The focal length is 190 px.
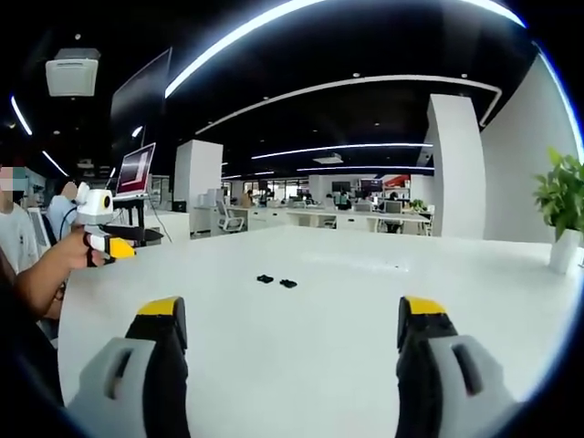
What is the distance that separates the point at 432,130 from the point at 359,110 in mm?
1346

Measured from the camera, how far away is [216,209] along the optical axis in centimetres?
376.2

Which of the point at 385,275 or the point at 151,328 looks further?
the point at 385,275

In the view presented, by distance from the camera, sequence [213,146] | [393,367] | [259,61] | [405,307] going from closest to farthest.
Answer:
[405,307]
[393,367]
[259,61]
[213,146]

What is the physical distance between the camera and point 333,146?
4357mm

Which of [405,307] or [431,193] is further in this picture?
[431,193]

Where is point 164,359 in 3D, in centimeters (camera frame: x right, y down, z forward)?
(-5.0, 5.6, 4.9)

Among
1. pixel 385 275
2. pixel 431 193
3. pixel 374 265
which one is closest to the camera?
pixel 385 275

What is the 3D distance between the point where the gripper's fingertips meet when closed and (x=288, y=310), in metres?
0.15

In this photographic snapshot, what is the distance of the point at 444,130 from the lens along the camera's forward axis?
59.61 inches

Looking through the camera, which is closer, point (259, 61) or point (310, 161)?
point (259, 61)

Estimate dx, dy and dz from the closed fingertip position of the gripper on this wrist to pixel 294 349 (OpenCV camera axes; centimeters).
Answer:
(-0.8, 8.2, 4.5)

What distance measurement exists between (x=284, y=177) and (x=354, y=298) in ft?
15.73

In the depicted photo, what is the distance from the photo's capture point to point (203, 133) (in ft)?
13.66

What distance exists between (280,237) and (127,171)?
889mm

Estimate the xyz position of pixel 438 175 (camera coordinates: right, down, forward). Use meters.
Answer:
(1.808, -0.539, 1.842)

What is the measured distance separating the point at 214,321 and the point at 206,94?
135.43 inches

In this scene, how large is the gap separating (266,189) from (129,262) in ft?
14.73

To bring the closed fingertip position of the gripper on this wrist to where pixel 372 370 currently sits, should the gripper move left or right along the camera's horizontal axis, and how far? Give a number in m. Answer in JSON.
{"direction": "right", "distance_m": 0.065}

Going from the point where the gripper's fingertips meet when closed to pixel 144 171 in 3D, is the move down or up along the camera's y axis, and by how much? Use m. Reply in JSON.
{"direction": "up", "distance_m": 0.274}

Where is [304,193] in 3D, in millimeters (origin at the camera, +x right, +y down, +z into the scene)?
(328, -645, 4872)

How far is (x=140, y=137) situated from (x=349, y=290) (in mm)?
5472

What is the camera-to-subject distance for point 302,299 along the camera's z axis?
0.940 ft

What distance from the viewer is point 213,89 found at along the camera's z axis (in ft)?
7.88

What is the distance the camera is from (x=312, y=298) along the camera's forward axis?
28.9cm

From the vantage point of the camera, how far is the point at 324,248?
2.060 feet

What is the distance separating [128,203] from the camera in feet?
2.25
